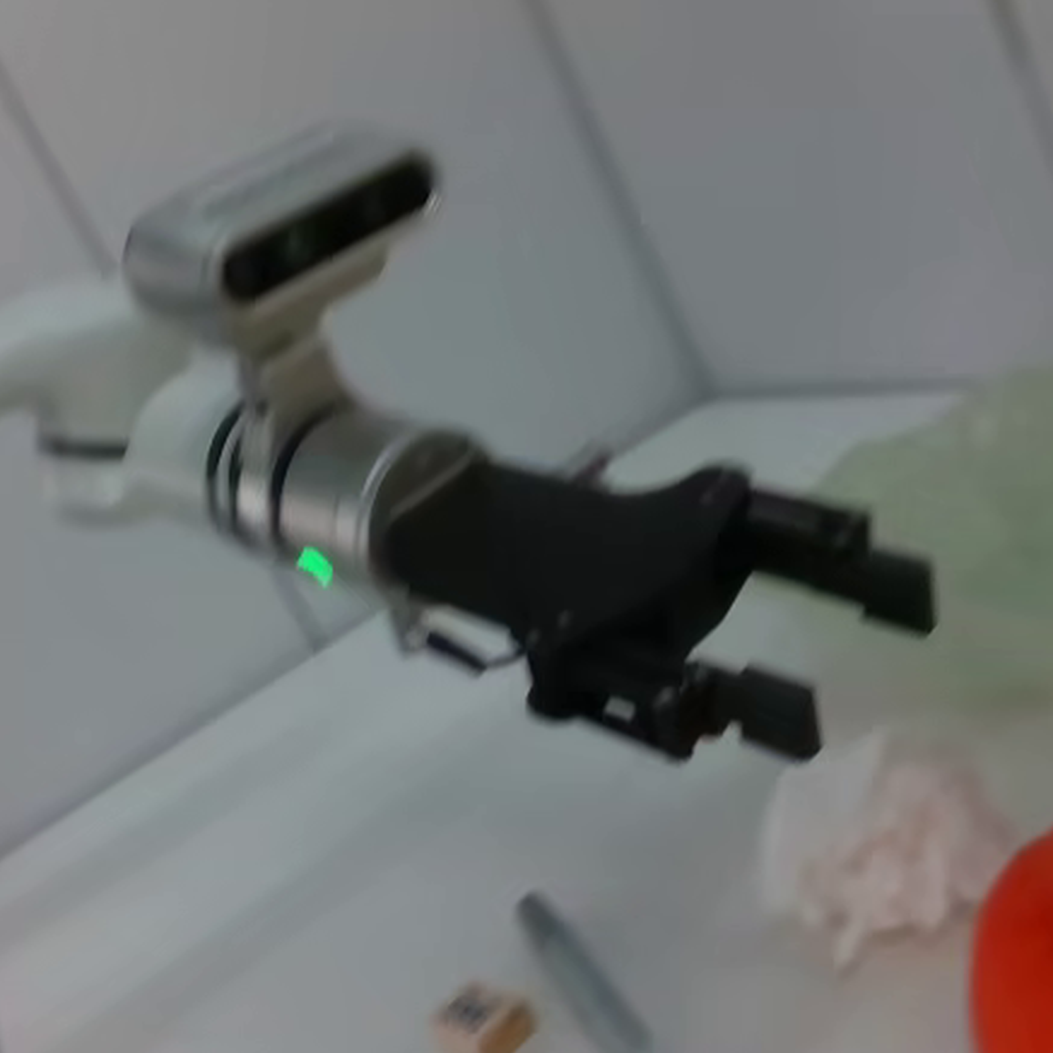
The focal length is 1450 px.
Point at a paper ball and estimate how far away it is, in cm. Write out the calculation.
Position in the image: (885, 846)
Endpoints: (775, 911), (974, 775)
Size in the image = sqrt((974 - 775)^2 + (911 - 775)^2) = 241 px
True size ≈ 7.2 cm
Depth = focal length * true size / size in the image = 1450 * 7.2 / 241 = 43.3 cm
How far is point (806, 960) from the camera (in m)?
0.433
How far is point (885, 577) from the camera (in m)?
0.382
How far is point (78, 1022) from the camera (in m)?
0.629
